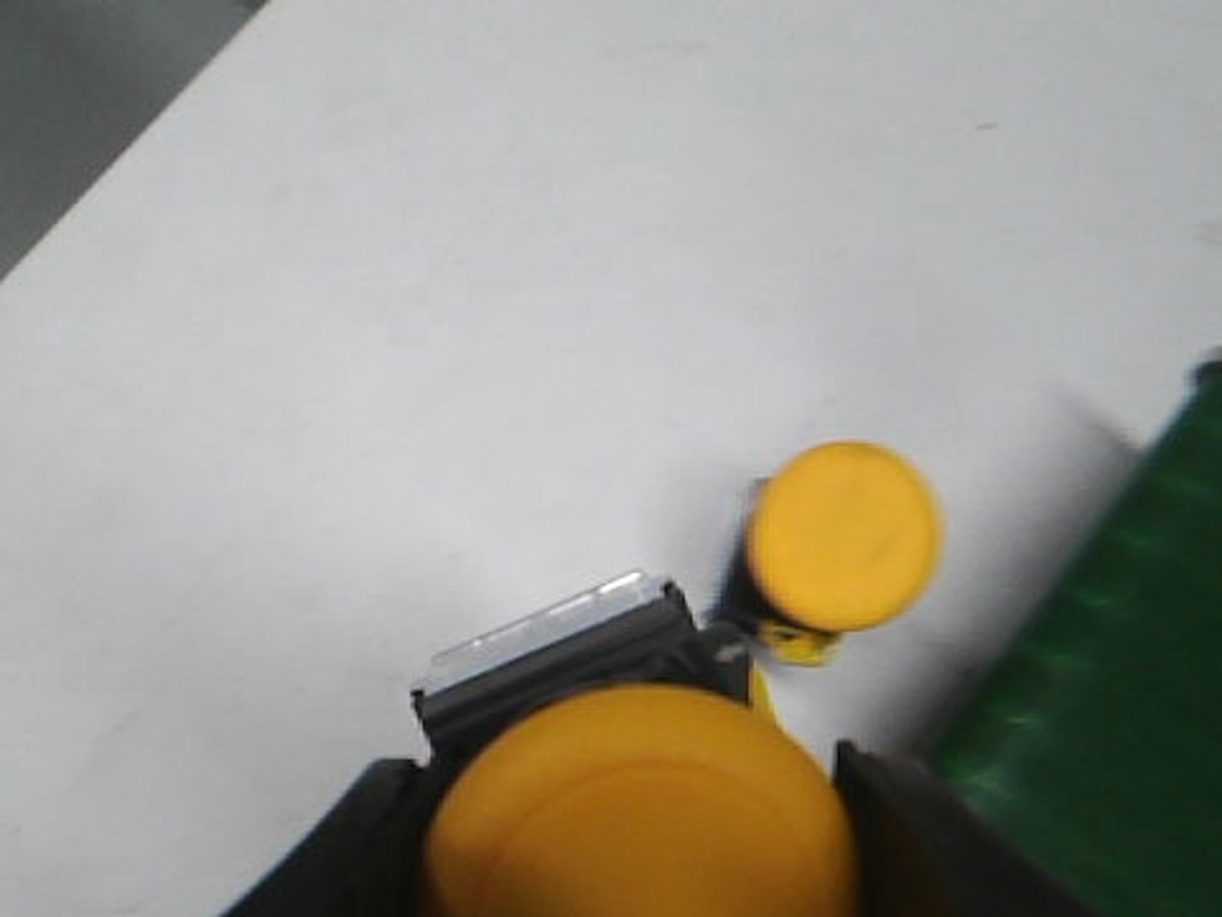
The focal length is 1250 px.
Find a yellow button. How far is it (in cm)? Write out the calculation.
Position in the image: (640, 915)
Endpoints: (421, 910), (856, 910)
Apparent span = 856 − 421 = 435 px
Physical span ≈ 3.8 cm
Depth = focal length × physical span / apparent span = 1250 × 3.8 / 435 = 10.9 cm
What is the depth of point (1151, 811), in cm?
25.1
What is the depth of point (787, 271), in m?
0.334
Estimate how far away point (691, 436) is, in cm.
32.6
